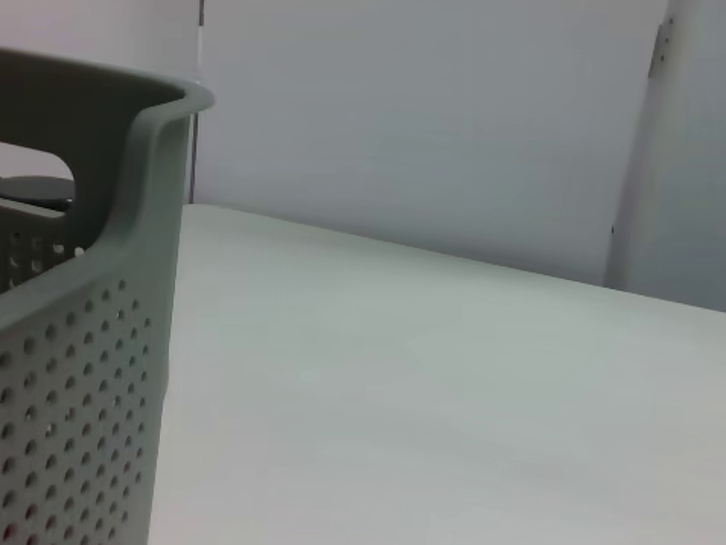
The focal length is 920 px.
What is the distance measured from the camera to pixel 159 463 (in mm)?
456

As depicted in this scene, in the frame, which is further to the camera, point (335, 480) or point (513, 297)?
point (513, 297)

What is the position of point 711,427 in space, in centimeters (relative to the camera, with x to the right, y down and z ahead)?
(21.4, 9.5, 57.4)

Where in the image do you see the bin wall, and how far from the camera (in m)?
(17, 420), 0.244 m

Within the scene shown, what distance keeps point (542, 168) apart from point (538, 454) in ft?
1.24

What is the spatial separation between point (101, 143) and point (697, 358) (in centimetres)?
48.3

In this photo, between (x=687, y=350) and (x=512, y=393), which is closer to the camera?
(x=512, y=393)

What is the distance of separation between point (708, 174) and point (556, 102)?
0.14 meters

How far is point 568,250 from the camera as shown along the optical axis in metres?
0.85

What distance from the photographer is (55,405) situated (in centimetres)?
26.3

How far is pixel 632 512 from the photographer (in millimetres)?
468

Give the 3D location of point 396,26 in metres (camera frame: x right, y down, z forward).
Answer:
(0.029, -0.214, 0.815)

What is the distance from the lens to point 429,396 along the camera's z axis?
22.16 inches

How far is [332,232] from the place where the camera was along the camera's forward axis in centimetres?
86.5

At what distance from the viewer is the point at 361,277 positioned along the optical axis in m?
0.75

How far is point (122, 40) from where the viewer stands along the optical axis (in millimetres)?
773

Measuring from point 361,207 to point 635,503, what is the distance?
45.9 centimetres

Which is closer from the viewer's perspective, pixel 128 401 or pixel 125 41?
pixel 128 401
